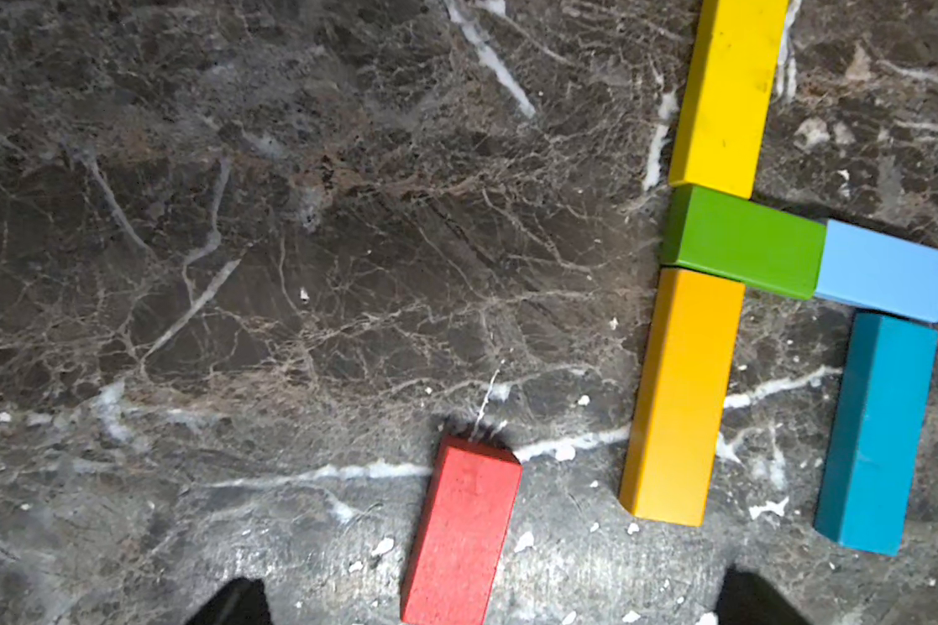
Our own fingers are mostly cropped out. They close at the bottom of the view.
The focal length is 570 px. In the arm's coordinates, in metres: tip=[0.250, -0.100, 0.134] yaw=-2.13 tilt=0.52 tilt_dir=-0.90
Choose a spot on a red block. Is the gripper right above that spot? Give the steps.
Red block: at (462, 518)
Going straight down, the gripper lands at: (426, 428)
Error right in the image ≈ 0.012 m
Error up in the image ≈ -0.028 m
Image right, in the arm's axes = (cos(yaw), sin(yaw)) = (cos(-2.13), sin(-2.13)) = (-0.531, -0.848)
Image up, in the arm's axes = (-sin(yaw), cos(yaw)) = (0.848, -0.531)
Move = error right * image right + error up * image up = 0.012 * (-0.531, -0.848) + (-0.028) * (0.848, -0.531) = (-0.030, 0.005) m
New position = tip + move = (0.250, -0.100) + (-0.030, 0.005) = (0.220, -0.095) m
Distance to move = sqrt((-0.030)^2 + 0.005^2) = 0.030 m
Lined up (within 0.02 m)? 0.030 >= 0.02, so no
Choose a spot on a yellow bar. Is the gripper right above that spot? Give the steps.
Yellow bar: at (731, 65)
Going straight down, the gripper lands at: (426, 428)
Error right in the image ≈ 0.118 m
Error up in the image ≈ 0.130 m
Image right, in the arm's axes = (cos(yaw), sin(yaw)) = (cos(-2.13), sin(-2.13)) = (-0.531, -0.848)
Image up, in the arm's axes = (-sin(yaw), cos(yaw)) = (0.848, -0.531)
Move = error right * image right + error up * image up = 0.118 * (-0.531, -0.848) + 0.130 * (0.848, -0.531) = (0.048, -0.169) m
New position = tip + move = (0.250, -0.100) + (0.048, -0.169) = (0.298, -0.269) m
Distance to move = sqrt(0.048^2 + (-0.169)^2) = 0.176 m
Lined up (within 0.02 m)? 0.176 >= 0.02, so no
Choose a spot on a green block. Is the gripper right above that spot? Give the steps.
Green block: at (731, 239)
Going straight down, the gripper lands at: (426, 428)
Error right in the image ≈ 0.117 m
Error up in the image ≈ 0.067 m
Image right, in the arm's axes = (cos(yaw), sin(yaw)) = (cos(-2.13), sin(-2.13)) = (-0.531, -0.848)
Image up, in the arm's axes = (-sin(yaw), cos(yaw)) = (0.848, -0.531)
Move = error right * image right + error up * image up = 0.117 * (-0.531, -0.848) + 0.067 * (0.848, -0.531) = (-0.005, -0.135) m
New position = tip + move = (0.250, -0.100) + (-0.005, -0.135) = (0.245, -0.235) m
Distance to move = sqrt((-0.005)^2 + (-0.135)^2) = 0.135 m
Lined up (within 0.02 m)? 0.135 >= 0.02, so no
